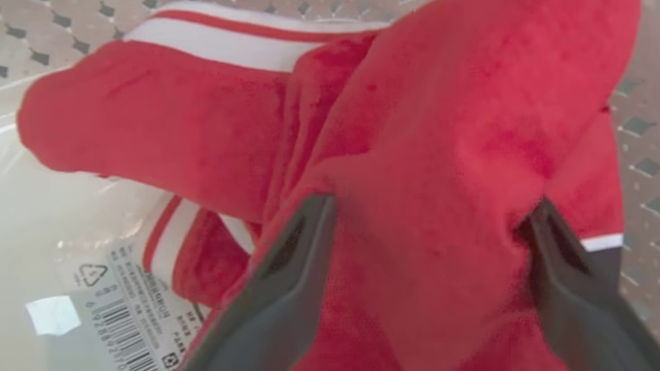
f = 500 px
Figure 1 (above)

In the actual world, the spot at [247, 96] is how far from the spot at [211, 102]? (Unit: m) 0.011 meters
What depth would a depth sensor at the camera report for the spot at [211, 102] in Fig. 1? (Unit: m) 0.149 meters
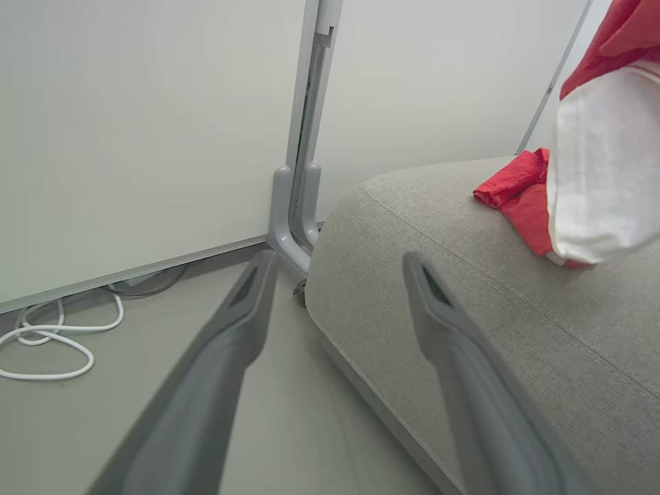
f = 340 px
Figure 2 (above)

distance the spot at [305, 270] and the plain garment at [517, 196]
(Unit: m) 0.437 meters
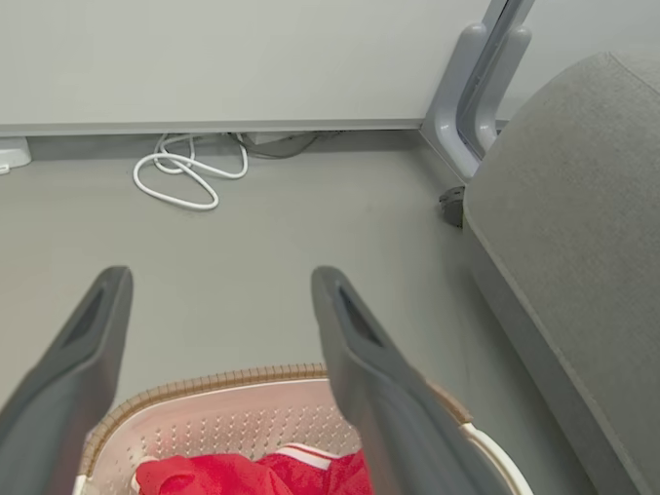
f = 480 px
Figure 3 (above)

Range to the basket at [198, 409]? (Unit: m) 0.361 meters
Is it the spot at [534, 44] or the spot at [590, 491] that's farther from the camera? the spot at [534, 44]
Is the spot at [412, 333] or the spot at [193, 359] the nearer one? the spot at [193, 359]
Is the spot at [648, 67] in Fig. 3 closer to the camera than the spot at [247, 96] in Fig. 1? no
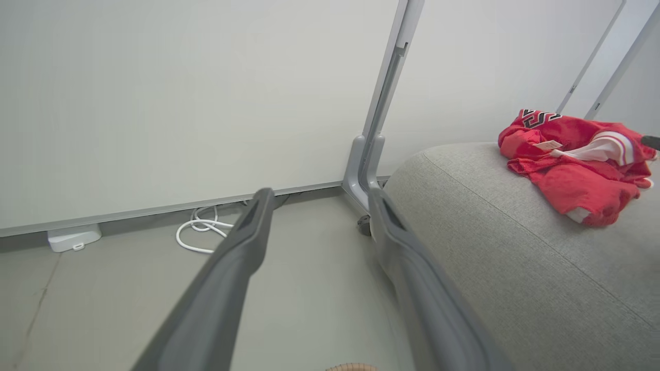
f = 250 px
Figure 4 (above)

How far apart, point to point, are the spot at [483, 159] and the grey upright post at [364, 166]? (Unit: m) 0.411 meters
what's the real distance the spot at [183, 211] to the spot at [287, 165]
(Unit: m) 0.311 meters
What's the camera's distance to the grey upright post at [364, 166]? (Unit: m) 0.824 meters
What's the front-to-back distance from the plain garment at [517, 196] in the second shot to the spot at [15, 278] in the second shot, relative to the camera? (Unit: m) 0.129 meters
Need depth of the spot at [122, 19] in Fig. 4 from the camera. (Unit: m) 0.377 meters
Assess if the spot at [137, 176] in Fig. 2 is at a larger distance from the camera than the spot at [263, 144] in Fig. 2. no
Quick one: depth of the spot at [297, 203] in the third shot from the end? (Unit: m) 0.759 meters
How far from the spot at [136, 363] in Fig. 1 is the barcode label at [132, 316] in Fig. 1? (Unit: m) 0.017 meters
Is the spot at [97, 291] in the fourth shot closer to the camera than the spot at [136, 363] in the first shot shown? no
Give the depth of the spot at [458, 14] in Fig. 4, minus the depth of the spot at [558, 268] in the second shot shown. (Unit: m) 0.348 meters
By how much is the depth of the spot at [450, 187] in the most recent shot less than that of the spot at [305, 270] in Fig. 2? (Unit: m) 0.288 meters
